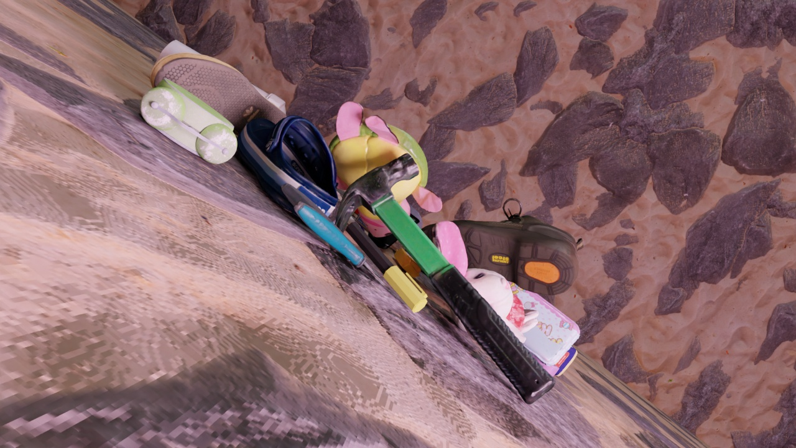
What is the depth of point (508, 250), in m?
0.757
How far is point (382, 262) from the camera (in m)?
0.582
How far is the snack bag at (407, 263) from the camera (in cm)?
85.5
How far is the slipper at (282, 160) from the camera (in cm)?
70.0
